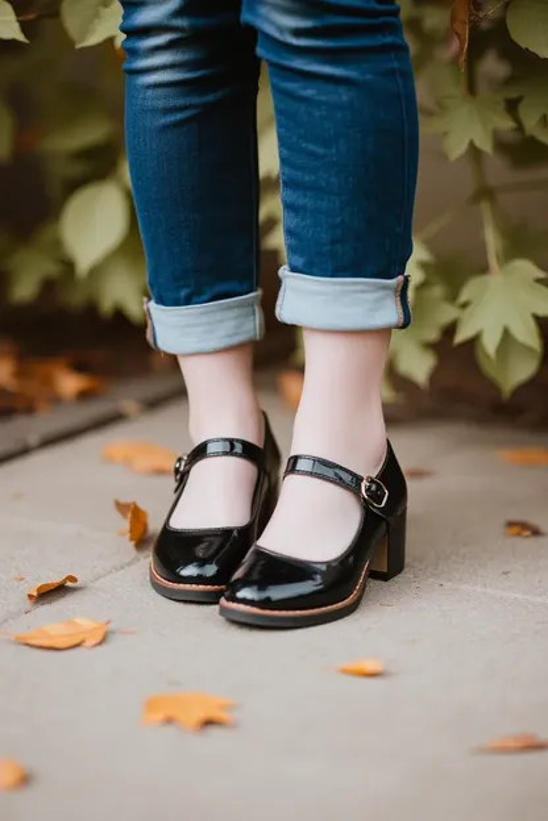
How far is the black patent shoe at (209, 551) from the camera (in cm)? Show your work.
Edge pixels: (262, 412), (211, 603)
Physical size across the view ≈ 19.5 cm
Size in pixels = √((262 − 211)² + (603 − 412)²) = 198 px
Focal length ≈ 1830 px
Distance = focal length × physical size ÷ size in pixels = 1830 × 19.5 ÷ 198 = 180.2 cm
